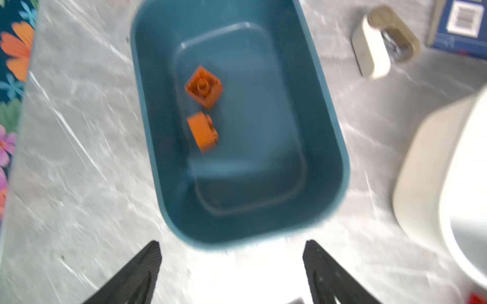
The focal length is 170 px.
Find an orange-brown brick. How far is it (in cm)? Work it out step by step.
Pixel: (203, 87)
Opposite edges: (190, 78), (218, 97)
Span in the image = sqrt((218 - 190)**2 + (97 - 78)**2) = 34 px
Physical span ~ 3.8 cm
Distance from the camera = focal length * physical span / span in the image = 170 * 3.8 / 34 = 19.0 cm
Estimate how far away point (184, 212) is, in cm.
16.7
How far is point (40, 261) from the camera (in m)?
0.228
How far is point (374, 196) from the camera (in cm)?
19.1
